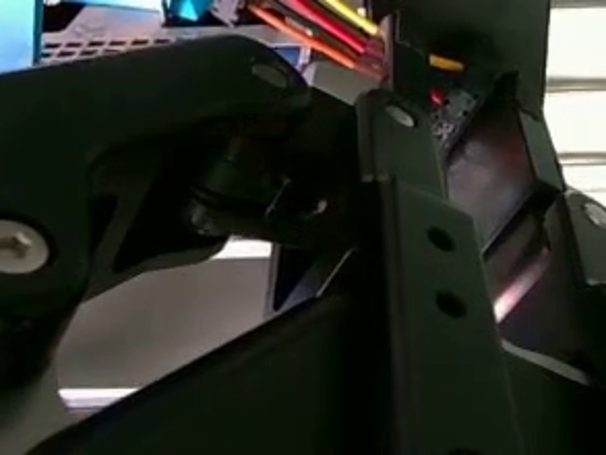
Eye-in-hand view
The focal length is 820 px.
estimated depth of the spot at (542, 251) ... 4.9 inches.
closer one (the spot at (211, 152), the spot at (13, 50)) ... The spot at (211, 152).
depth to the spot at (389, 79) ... 5.6 inches.
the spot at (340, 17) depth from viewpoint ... 6.2 inches.
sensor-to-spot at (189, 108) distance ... 3.9 inches.
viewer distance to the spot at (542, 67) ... 6.4 inches.
